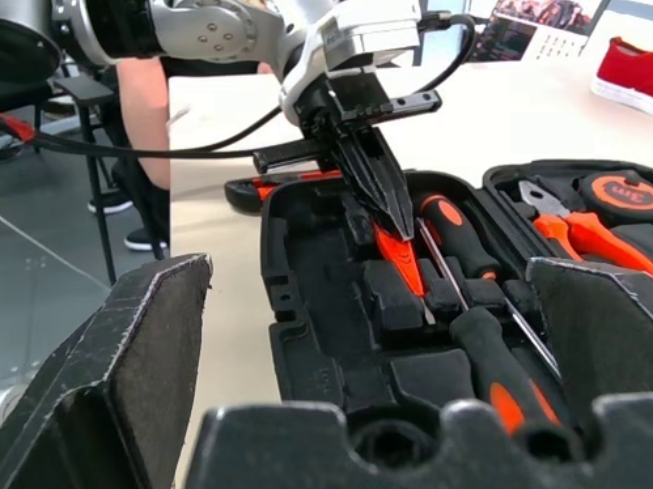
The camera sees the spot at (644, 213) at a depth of 13 inches.
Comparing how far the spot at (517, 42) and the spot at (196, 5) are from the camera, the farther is the spot at (517, 42).
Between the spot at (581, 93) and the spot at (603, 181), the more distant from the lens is the spot at (581, 93).
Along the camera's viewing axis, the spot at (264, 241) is 11 inches out.
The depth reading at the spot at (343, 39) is 10 inches.
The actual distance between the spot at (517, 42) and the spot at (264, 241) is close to 35 inches.
